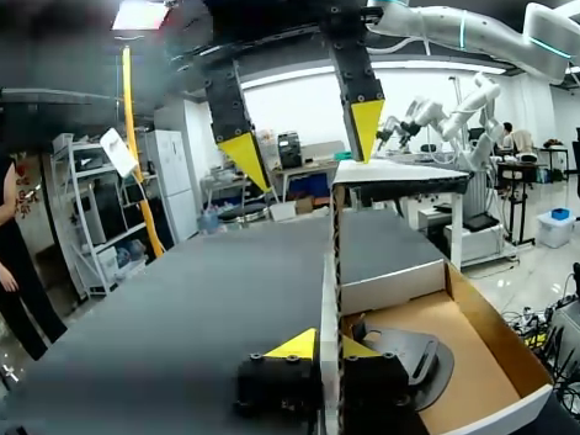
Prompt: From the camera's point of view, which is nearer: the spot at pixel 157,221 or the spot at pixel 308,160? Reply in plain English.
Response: The nearer one is the spot at pixel 157,221.

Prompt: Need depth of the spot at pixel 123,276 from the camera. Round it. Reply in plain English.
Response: Roughly 249 centimetres from the viewpoint.

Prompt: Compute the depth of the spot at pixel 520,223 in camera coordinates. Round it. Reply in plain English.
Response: 165 centimetres from the camera.

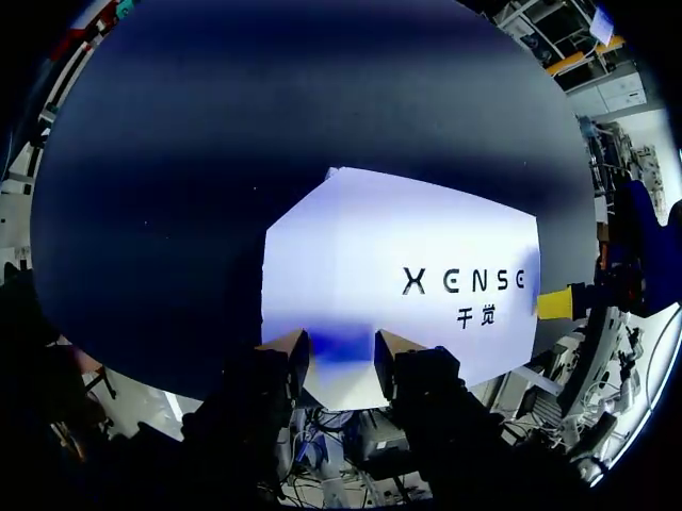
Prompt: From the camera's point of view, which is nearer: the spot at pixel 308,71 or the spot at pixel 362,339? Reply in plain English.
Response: The nearer one is the spot at pixel 362,339.

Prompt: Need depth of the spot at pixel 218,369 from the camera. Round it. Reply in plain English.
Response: Roughly 14 centimetres from the viewpoint.

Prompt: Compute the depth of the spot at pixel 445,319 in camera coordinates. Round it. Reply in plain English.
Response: 12 centimetres from the camera.

